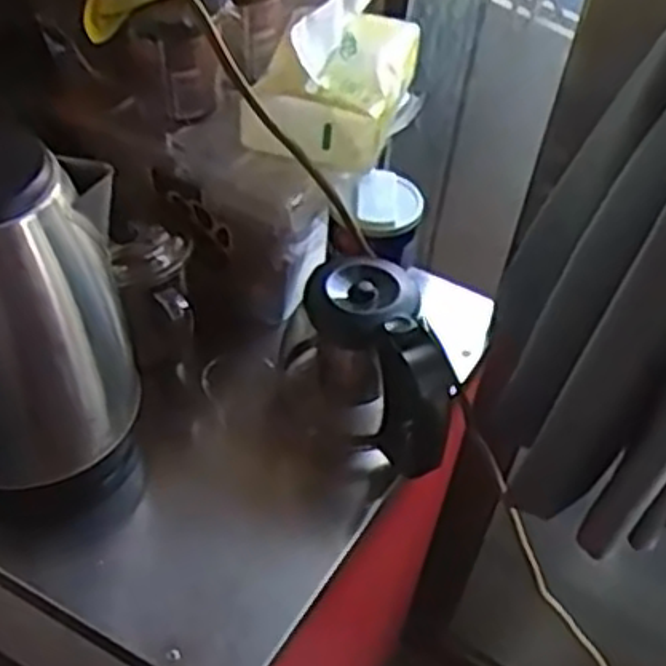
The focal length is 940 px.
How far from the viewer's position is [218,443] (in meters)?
0.68

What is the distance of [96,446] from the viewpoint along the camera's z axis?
57.8 cm

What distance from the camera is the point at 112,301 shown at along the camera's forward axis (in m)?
0.57

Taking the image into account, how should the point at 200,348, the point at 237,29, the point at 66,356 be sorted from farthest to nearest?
the point at 200,348 > the point at 237,29 > the point at 66,356

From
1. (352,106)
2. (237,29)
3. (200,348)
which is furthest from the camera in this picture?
(200,348)

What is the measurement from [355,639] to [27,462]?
0.46 m

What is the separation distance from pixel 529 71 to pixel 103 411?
61.3 cm

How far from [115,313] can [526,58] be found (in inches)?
22.69

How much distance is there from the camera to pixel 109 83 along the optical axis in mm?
692

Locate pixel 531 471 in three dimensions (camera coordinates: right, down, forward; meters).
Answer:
(0.146, 0.103, 0.682)

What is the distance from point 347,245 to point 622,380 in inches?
8.41

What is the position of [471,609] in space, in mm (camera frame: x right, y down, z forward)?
(200, 398, 1310)

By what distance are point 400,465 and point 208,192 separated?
0.765 feet

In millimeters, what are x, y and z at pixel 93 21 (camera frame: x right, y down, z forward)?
(-154, -197, 628)

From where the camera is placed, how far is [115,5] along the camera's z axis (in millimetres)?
630

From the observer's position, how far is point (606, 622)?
1.29 m

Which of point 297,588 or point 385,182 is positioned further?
point 385,182

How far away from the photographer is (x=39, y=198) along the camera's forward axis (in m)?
0.50

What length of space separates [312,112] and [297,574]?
0.984 feet

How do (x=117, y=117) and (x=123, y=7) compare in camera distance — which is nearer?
(x=123, y=7)

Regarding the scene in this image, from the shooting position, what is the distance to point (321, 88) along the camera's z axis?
0.63 m

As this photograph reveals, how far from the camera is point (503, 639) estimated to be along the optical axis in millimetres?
1295

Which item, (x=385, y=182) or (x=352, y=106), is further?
(x=385, y=182)
